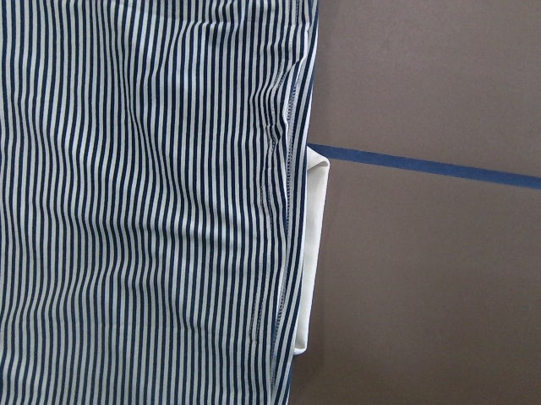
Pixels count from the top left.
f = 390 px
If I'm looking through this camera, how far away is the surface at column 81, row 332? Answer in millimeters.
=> That's 319 mm.
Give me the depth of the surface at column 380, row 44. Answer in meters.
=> About 0.323 m from the camera.
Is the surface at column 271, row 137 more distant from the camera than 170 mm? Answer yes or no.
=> yes
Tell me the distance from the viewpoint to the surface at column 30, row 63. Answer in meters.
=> Roughly 0.315 m.
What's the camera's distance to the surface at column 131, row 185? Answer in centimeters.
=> 31.5 cm, roughly.
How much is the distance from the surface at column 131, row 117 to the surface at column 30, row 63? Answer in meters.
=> 0.093 m
